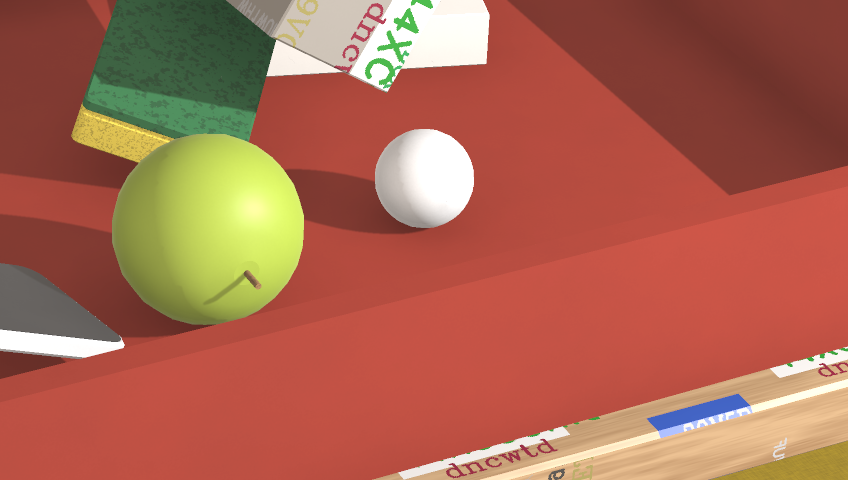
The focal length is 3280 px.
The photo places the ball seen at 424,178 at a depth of 1.3 metres.
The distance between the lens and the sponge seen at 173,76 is 1.3 metres.
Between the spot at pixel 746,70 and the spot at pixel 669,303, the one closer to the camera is the spot at pixel 669,303.
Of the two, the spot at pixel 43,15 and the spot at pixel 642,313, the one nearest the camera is the spot at pixel 642,313.
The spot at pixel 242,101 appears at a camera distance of 1.3 metres.
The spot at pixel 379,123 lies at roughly 1.4 metres from the camera.
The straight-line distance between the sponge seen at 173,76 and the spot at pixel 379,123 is 0.1 metres.
